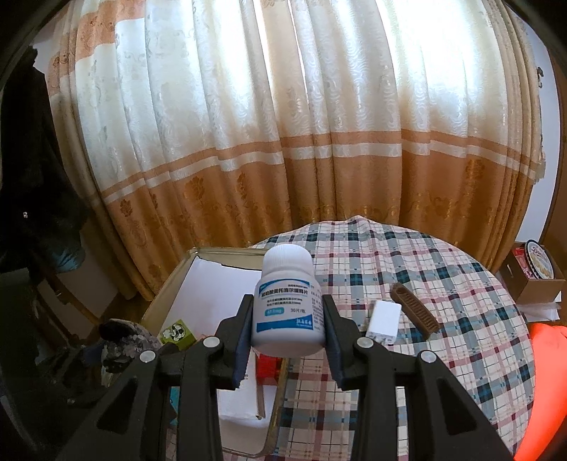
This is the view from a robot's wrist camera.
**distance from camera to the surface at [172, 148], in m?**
approx. 0.563m

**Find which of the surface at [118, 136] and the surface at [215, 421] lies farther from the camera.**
the surface at [118, 136]

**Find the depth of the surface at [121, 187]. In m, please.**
approx. 0.696m

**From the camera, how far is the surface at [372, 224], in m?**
approx. 0.438m

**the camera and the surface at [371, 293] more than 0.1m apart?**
yes

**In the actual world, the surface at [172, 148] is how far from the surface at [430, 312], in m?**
approx. 0.745m

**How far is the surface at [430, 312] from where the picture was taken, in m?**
approx. 0.235m

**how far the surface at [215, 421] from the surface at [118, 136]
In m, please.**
approx. 0.954m

